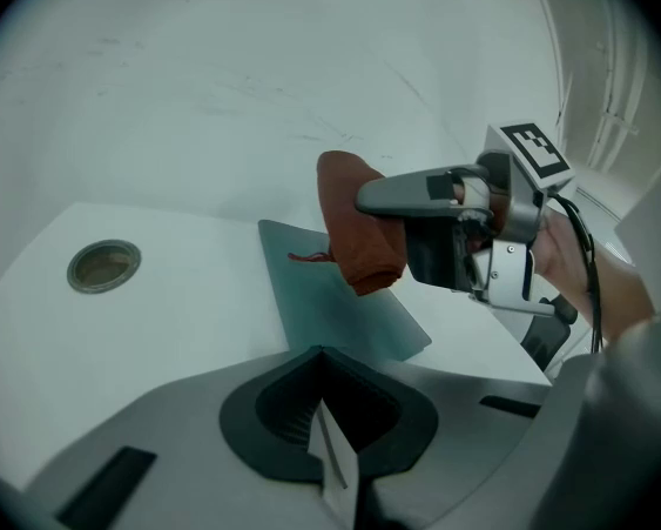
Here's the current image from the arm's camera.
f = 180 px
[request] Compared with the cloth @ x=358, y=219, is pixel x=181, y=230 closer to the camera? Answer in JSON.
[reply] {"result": false}
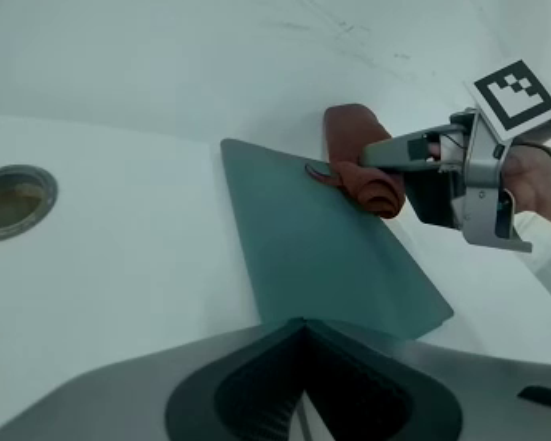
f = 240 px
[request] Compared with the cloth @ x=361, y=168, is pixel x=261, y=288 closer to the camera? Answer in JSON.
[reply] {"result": true}
